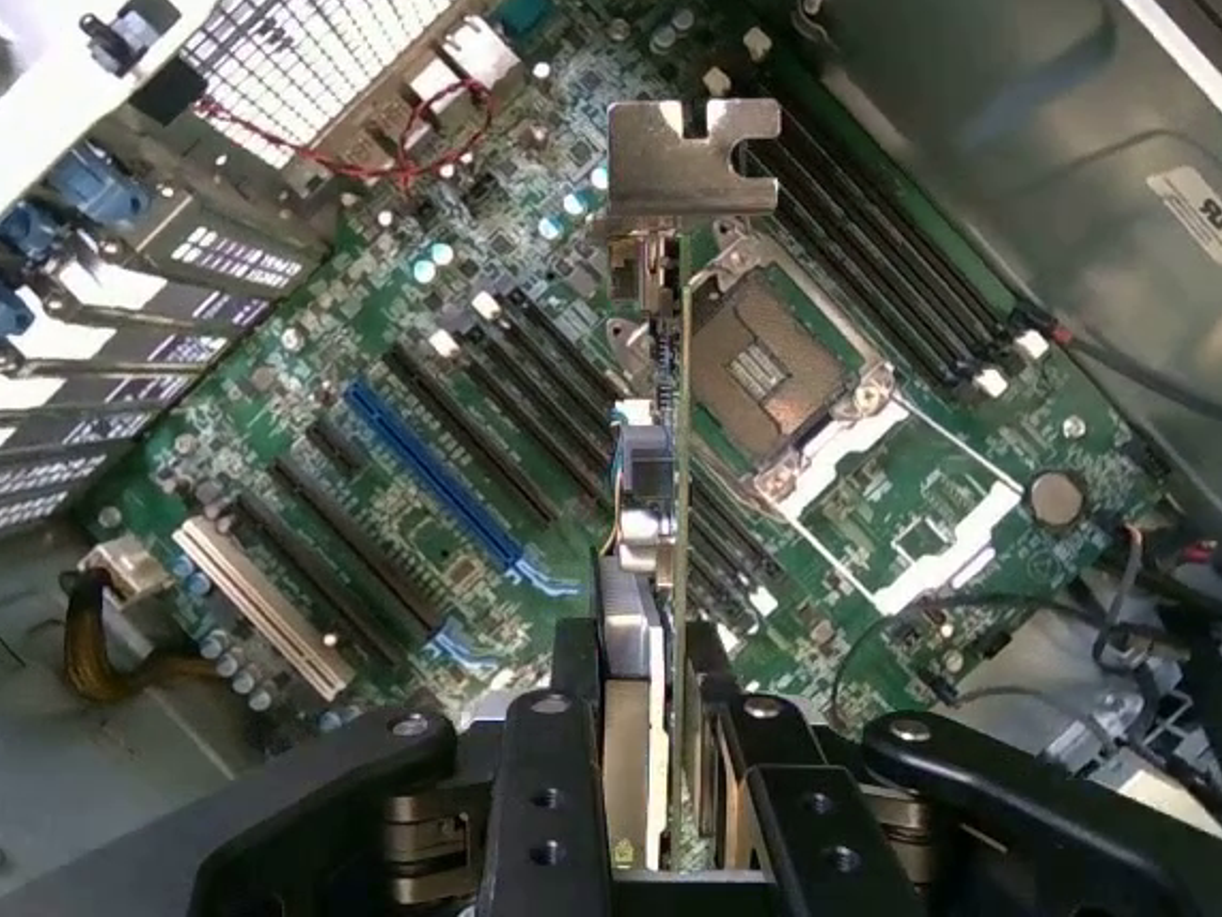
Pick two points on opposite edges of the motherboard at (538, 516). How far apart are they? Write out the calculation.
Physical span ≈ 31.0 cm
Edges: (304, 730), (907, 180)
Apparent span = √((907 - 304)² + (730 - 180)²) = 816 px
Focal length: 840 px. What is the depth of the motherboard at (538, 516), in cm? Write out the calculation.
Distance = focal length · physical span / apparent span = 840 · 31.0 / 816 = 31.9 cm
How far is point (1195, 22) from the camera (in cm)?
16.6
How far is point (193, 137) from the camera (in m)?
0.23
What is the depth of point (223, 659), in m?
0.32
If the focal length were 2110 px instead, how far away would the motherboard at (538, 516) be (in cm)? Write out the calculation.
Distance = focal length · physical span / apparent span = 2110 · 31.0 / 816 = 80.2 cm
